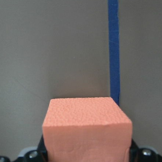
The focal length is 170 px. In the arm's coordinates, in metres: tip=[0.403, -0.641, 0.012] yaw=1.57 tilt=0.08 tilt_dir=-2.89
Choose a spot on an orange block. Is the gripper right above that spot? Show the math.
Orange block: at (85, 127)
Going straight down, the gripper lands at: (83, 135)
Error right in the image ≈ 0.000 m
Error up in the image ≈ 0.024 m
Image right, in the arm's axes = (cos(yaw), sin(yaw)) = (cos(1.57), sin(1.57)) = (0.001, 1.000)
Image up, in the arm's axes = (-sin(yaw), cos(yaw)) = (-1.000, 0.001)
Move = error right × image right + error up × image up = 0.000 × (0.001, 1.000) + 0.024 × (-1.000, 0.001) = (-0.024, 0.000) m
Target = tip + move = (0.403, -0.641) + (-0.024, 0.000) = (0.379, -0.641) m
Length of the move = √((-0.024)² + 0.000²) = 0.024 m
Lined up (within 0.02 m)? 0.024 ≥ 0.02, so no
